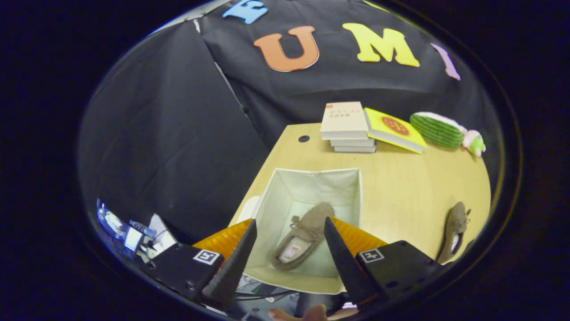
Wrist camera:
Where in the image can you see the yellow book?
(394, 130)
Compared with point (329, 136), is the wooden table located at (401, 187) closer to the camera? (Y/N)
Y
Let me know the depth of point (286, 182). Use a full sentence.
The camera is separated from point (286, 182) by 13.9 in.
Guess how far point (384, 254) is from the lens. Use a full sentence.
Point (384, 254) lies at roughly 2.5 in from the camera.
Find the open white fabric storage box and give the pixel.
(285, 196)
